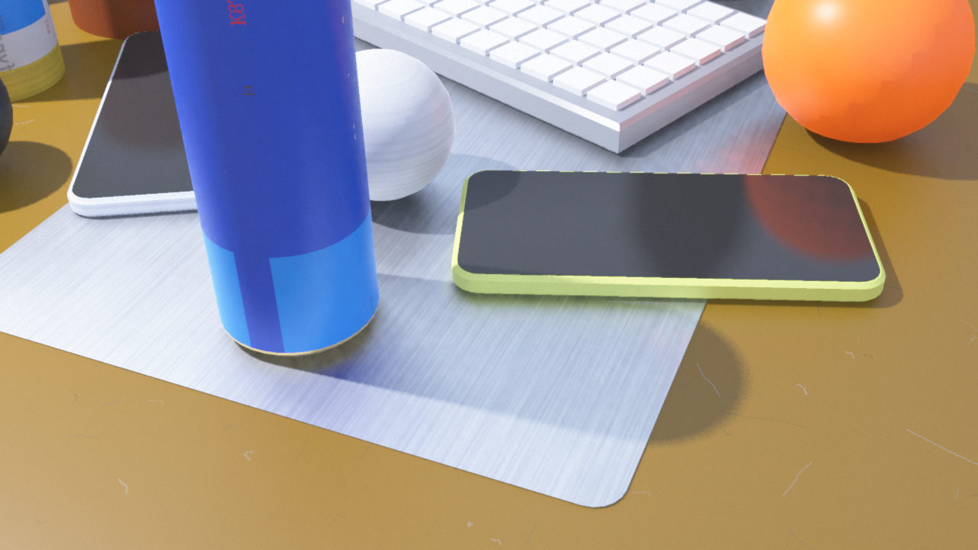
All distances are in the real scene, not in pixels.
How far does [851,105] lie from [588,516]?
0.209 metres

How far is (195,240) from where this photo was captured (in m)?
0.411

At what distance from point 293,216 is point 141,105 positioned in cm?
19.2

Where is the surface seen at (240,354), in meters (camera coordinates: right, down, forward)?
(-0.080, 0.026, 0.359)

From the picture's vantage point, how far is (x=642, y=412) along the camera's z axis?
33.4 centimetres

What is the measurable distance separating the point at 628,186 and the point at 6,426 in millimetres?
230

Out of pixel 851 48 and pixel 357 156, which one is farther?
pixel 851 48

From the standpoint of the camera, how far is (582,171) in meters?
0.430

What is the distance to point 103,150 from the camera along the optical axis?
44.9 centimetres

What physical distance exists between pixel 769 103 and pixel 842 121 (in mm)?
62

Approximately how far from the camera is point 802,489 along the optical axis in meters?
0.309

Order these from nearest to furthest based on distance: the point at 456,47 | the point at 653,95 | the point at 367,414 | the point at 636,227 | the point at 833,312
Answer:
the point at 367,414 → the point at 833,312 → the point at 636,227 → the point at 653,95 → the point at 456,47

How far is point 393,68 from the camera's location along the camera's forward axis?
15.72 inches

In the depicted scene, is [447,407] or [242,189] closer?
[242,189]

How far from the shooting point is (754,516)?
0.989ft

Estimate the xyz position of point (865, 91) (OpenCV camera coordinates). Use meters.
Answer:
(0.142, -0.069, 0.418)

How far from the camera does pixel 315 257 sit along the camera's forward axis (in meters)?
0.332
